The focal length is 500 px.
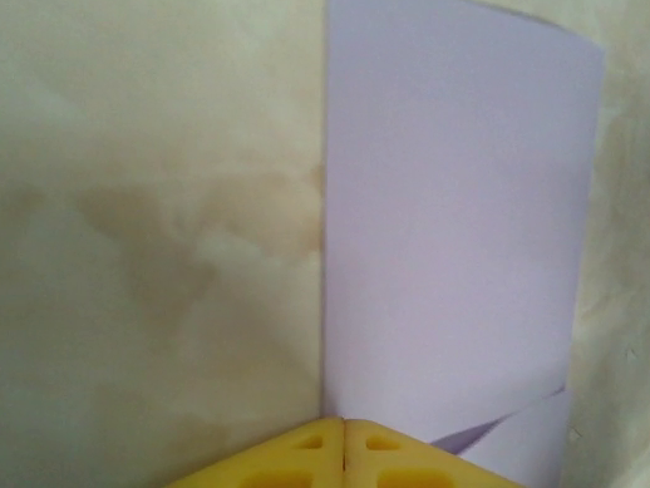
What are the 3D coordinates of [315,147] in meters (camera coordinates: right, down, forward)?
(-0.002, -0.016, 0.084)

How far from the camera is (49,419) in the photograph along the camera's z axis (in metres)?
0.062

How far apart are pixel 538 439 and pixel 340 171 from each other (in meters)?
0.118

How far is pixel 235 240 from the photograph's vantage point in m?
0.076

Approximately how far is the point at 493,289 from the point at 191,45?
0.092m

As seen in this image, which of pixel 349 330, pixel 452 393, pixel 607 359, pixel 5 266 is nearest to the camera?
pixel 5 266

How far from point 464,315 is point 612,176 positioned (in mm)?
89

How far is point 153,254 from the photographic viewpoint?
0.069 m

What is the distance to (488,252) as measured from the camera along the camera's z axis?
0.398 ft

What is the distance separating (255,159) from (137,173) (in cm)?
1.8

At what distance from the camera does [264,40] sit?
76 mm

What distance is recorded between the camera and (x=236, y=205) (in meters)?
0.076

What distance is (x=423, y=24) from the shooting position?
0.098 meters

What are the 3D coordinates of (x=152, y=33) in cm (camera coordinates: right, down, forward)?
(-2.2, -2.7, 6.5)

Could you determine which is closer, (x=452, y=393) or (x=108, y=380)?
(x=108, y=380)

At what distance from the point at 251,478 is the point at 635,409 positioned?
21.0 centimetres

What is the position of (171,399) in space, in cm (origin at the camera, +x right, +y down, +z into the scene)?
(-2.3, 2.3, 7.2)

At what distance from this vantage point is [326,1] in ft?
0.270

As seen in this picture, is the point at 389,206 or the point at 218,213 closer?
the point at 218,213

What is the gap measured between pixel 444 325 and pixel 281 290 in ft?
0.156

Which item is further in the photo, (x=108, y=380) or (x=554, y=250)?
(x=554, y=250)

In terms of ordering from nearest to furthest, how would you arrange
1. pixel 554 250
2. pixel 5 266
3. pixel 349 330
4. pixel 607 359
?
1. pixel 5 266
2. pixel 349 330
3. pixel 554 250
4. pixel 607 359

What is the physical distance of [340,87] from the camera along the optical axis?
86mm
